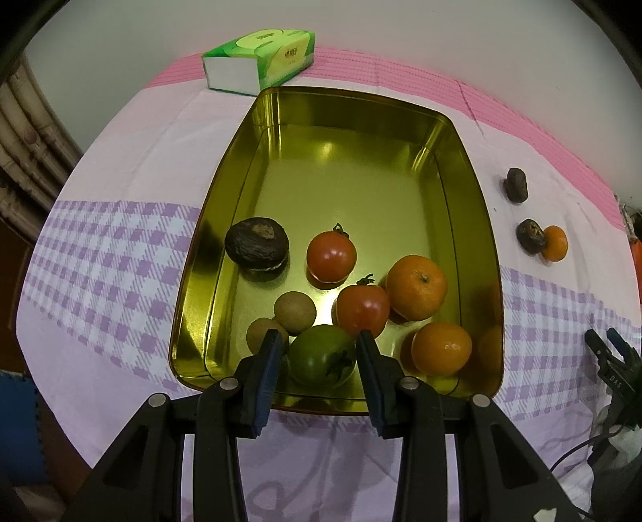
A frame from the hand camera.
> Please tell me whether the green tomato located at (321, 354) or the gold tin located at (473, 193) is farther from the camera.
gold tin
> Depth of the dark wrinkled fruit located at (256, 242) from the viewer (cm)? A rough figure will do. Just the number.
14
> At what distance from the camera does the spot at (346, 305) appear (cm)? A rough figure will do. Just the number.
13
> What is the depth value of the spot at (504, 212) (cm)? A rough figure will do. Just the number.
20
